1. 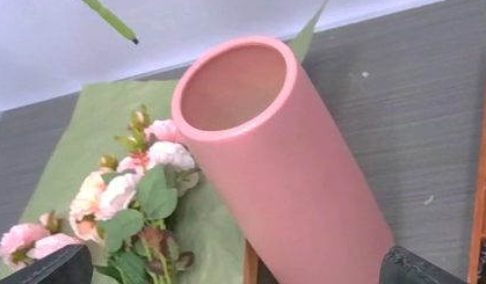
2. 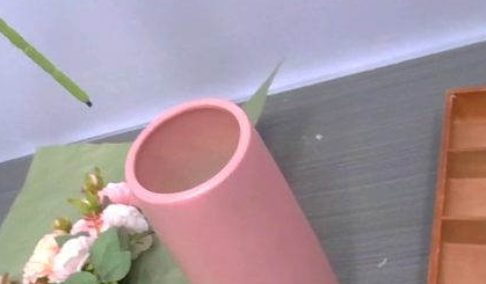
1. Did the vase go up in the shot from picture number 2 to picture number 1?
Yes.
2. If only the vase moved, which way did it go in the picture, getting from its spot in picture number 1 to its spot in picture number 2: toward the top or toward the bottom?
Toward the bottom.
